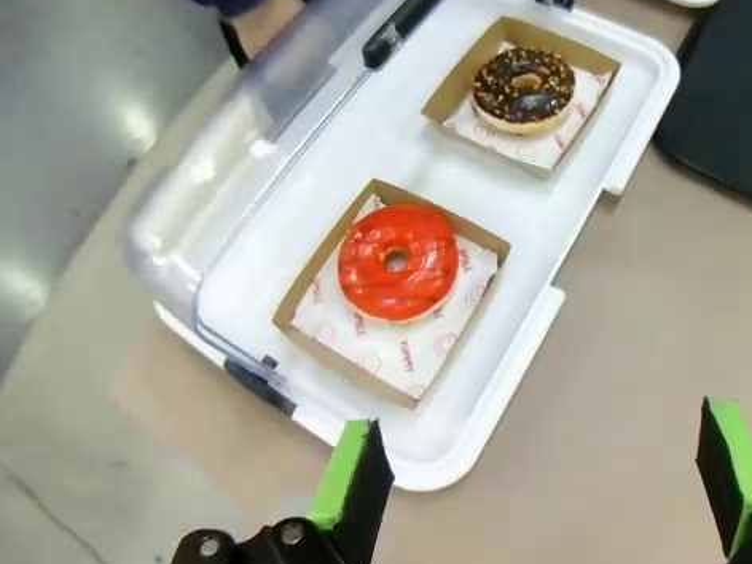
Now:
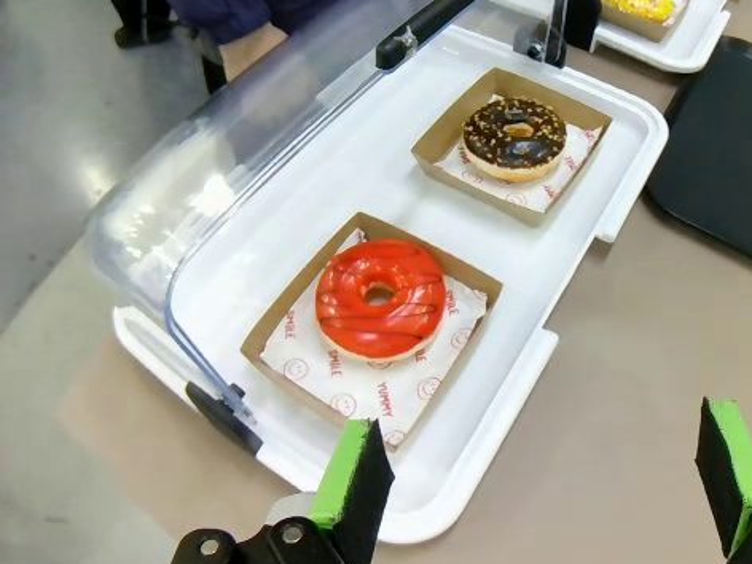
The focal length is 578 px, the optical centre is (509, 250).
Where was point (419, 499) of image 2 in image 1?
[439, 447]
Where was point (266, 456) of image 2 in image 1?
[301, 417]
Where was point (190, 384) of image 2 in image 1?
[227, 361]
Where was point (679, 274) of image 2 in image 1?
[687, 223]
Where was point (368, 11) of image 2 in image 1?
[357, 1]
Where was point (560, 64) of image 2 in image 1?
[568, 6]
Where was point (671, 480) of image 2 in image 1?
[672, 427]
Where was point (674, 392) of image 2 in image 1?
[678, 342]
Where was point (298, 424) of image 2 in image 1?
[329, 384]
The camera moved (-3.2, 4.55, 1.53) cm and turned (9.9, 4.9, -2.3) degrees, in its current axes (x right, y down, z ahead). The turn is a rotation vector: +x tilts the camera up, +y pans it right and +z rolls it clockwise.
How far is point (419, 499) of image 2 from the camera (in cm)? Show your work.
Match in image 1: (439, 447)
Lens distortion: too large to triangulate
Depth ~ 34.6 cm
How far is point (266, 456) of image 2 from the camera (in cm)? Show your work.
Match in image 1: (301, 417)
Lens distortion: too large to triangulate
Depth ~ 33.2 cm
